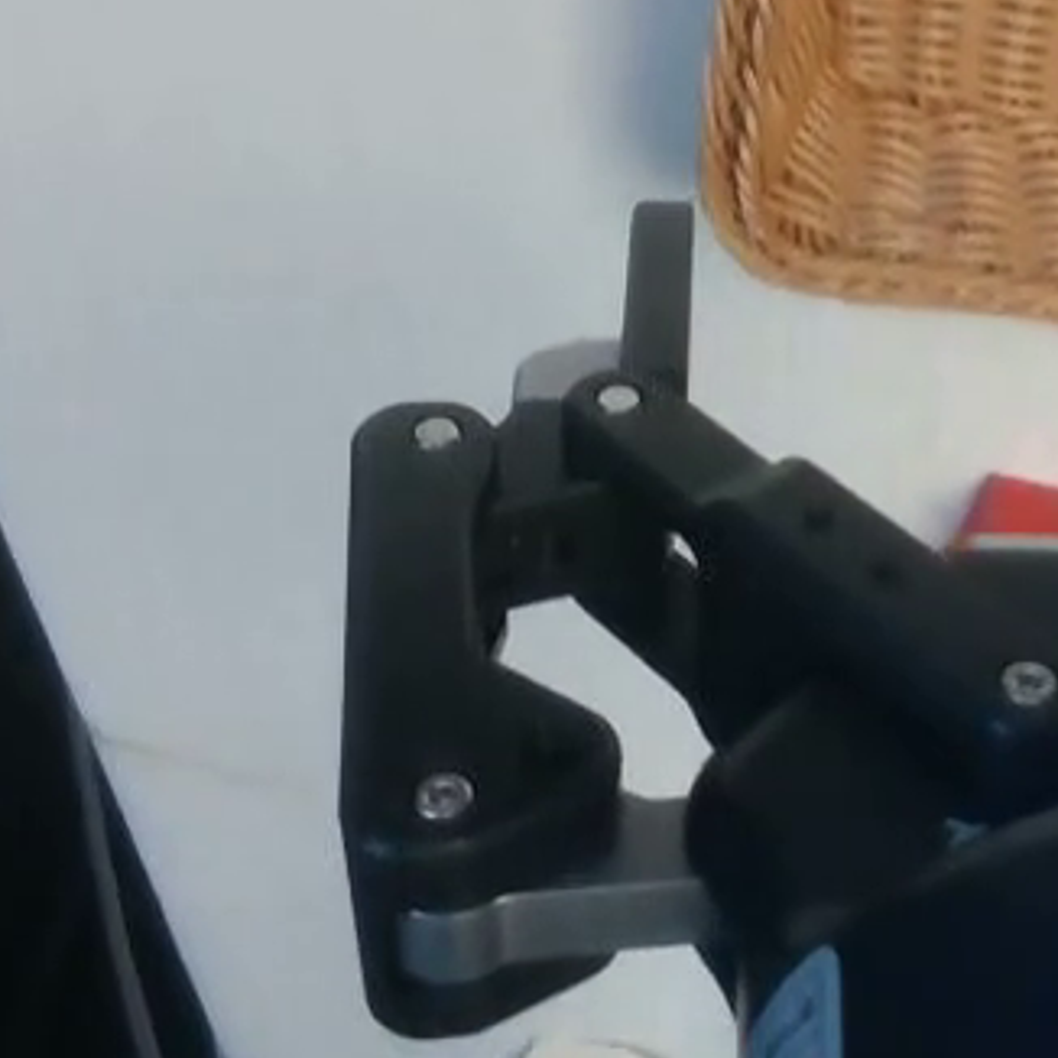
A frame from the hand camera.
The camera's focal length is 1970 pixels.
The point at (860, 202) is 1.8 inches above the table.
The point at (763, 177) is 2.4 inches above the table.
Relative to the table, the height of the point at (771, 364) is 0.0 inches.
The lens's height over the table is 19.1 inches.
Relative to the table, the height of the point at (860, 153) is 1.2 inches.
